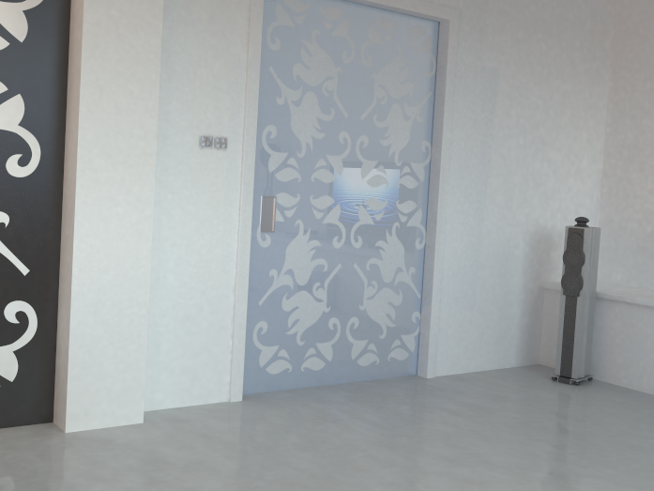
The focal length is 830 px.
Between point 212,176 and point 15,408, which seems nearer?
point 15,408

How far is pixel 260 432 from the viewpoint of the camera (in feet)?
14.3

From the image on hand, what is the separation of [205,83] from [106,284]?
1.25 metres

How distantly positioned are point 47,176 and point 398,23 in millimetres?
2512

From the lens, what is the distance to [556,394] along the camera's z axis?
18.0 ft

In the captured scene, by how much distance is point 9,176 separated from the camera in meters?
4.15

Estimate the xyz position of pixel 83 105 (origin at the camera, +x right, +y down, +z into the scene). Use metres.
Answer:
(-1.18, -0.68, 4.11)

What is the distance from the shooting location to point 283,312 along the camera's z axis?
17.1ft

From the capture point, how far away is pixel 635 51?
6.41m

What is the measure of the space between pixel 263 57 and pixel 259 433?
7.12 feet

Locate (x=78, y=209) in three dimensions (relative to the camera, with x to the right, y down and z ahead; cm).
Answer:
(-121, -18, 414)

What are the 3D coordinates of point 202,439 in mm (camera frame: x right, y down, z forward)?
(-617, 965, 4202)

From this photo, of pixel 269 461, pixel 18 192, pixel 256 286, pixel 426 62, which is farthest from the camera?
pixel 426 62

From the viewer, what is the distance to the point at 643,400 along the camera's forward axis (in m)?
5.44

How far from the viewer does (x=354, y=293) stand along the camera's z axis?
5492mm

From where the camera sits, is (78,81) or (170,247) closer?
(78,81)

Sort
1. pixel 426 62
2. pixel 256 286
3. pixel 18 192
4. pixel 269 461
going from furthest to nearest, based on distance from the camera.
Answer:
pixel 426 62, pixel 256 286, pixel 18 192, pixel 269 461

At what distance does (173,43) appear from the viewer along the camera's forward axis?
14.9 feet

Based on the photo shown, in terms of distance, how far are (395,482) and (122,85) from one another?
7.63 feet

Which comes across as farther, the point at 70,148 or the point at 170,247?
the point at 170,247

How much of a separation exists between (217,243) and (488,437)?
186cm

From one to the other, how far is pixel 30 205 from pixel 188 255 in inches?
35.0

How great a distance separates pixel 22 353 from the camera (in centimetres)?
426
